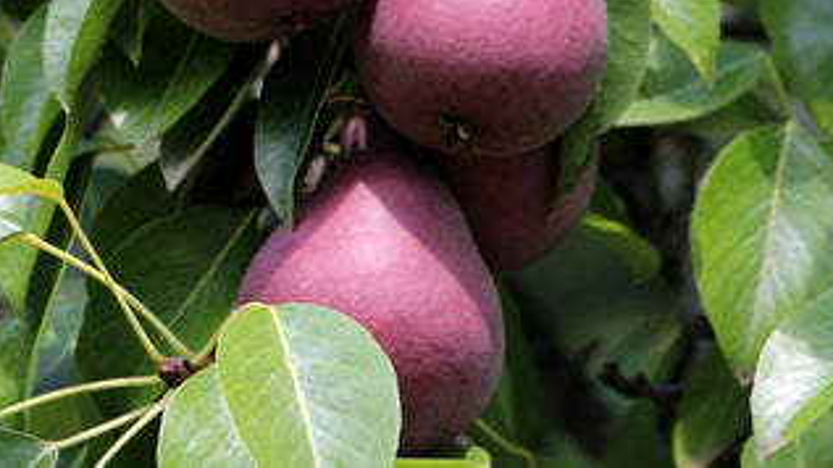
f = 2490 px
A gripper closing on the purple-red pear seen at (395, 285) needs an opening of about 7.1 cm.
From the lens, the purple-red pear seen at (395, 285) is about 63.3 cm away.
